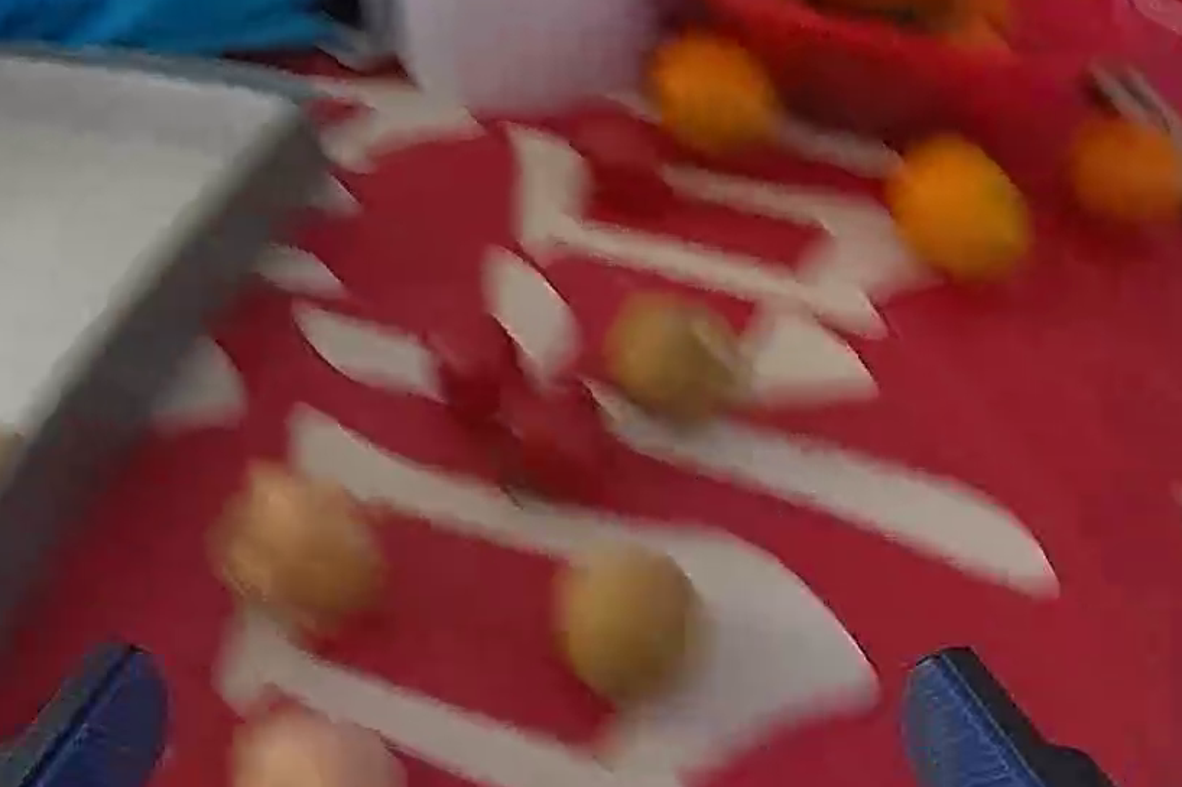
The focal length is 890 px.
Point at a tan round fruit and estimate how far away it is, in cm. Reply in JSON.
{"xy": [623, 602], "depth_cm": 14.9}
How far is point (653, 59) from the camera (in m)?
0.271
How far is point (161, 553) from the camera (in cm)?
18.3
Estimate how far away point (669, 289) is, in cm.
22.1
